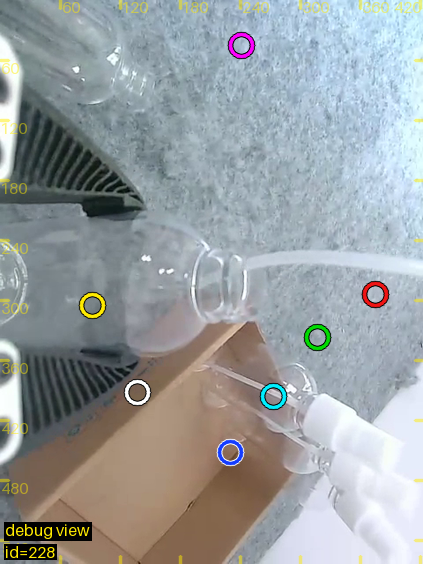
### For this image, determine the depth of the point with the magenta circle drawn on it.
About 26.2 cm.

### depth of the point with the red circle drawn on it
About 43.6 cm.

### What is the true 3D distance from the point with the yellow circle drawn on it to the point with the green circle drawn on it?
About 30.1 cm.

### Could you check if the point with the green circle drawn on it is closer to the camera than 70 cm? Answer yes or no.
Yes.

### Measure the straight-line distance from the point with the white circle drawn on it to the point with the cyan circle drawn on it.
About 7.5 cm.

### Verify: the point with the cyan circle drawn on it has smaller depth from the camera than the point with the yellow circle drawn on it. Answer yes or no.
No.

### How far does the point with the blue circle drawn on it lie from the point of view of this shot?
About 34.3 cm.

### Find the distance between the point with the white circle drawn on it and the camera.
About 22.1 cm.

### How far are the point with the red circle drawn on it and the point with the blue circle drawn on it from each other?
About 23.2 cm.

